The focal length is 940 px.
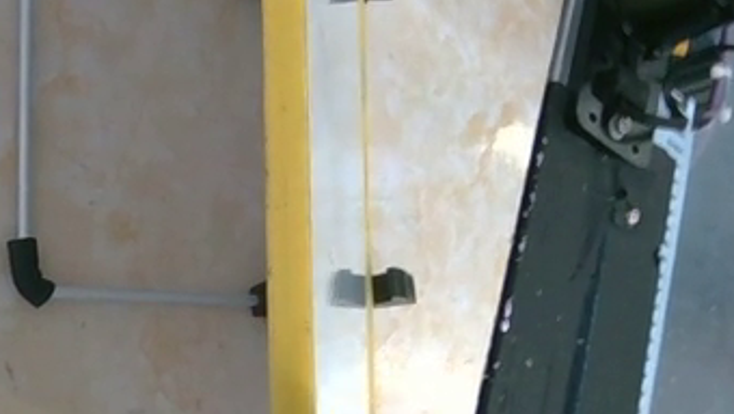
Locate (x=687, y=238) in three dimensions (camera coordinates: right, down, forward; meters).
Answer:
(0.201, 0.022, 0.609)

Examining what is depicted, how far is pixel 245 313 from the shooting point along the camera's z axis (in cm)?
39.4

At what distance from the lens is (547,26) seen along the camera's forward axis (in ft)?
1.84

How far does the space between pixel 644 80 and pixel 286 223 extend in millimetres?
493

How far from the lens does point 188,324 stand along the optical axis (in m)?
0.38

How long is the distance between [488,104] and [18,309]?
0.28 metres

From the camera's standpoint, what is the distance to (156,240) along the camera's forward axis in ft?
1.23

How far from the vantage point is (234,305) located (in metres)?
0.39

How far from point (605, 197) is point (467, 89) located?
11.6 centimetres

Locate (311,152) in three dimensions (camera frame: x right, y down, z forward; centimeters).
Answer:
(-0.8, -0.7, 13.4)

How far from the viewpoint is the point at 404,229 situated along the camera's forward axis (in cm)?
46.2

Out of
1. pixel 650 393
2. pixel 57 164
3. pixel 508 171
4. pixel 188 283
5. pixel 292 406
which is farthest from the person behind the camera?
pixel 650 393

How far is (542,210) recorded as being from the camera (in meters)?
0.53

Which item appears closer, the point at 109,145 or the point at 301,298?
the point at 301,298

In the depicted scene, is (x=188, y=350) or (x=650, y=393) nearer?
(x=188, y=350)

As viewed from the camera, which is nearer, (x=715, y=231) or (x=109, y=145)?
(x=109, y=145)

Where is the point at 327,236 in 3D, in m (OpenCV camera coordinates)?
(-0.007, 0.005, 0.149)

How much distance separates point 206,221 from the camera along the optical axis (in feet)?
1.28

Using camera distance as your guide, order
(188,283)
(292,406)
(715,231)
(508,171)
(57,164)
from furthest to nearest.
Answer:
(715,231) → (508,171) → (188,283) → (57,164) → (292,406)

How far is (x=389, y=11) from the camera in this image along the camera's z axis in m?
0.48

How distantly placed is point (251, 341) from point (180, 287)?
0.04 metres

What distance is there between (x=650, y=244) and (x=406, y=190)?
0.19 meters

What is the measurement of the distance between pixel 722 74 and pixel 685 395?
0.732 feet
